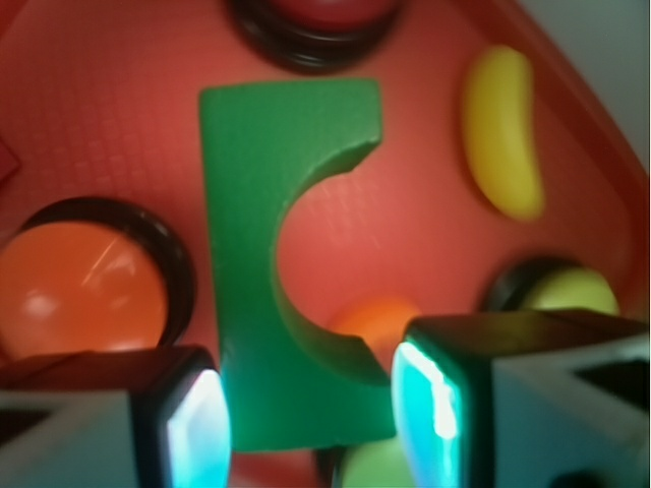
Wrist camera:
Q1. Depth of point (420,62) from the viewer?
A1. about 163 millimetres

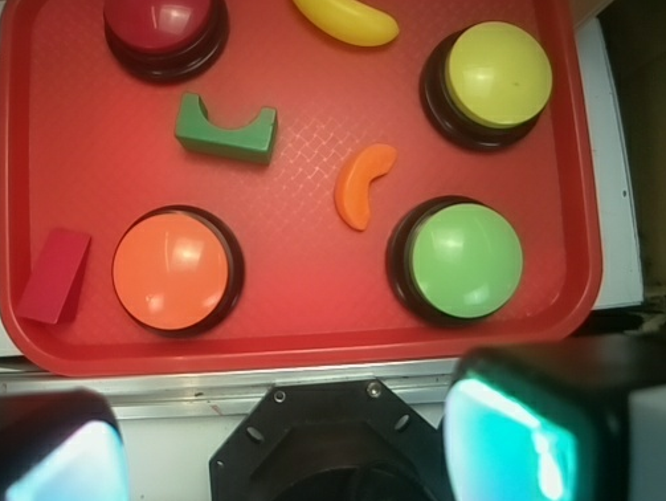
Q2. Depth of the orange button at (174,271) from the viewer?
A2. about 255 millimetres

